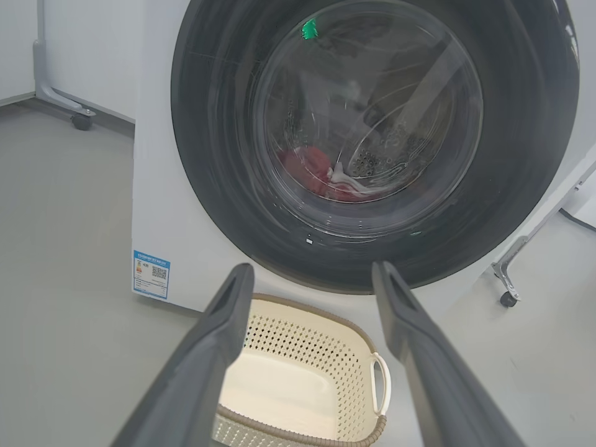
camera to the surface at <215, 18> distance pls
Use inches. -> roughly 11.7 in
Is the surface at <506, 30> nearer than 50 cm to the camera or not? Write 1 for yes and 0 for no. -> 1
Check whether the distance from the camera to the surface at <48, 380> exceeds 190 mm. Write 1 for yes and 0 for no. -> 1
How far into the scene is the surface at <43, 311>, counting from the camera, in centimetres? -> roughly 43.5 cm
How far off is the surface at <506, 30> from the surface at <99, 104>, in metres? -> roughly 1.119 m
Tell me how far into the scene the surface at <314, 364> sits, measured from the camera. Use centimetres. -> roughly 54.0 cm
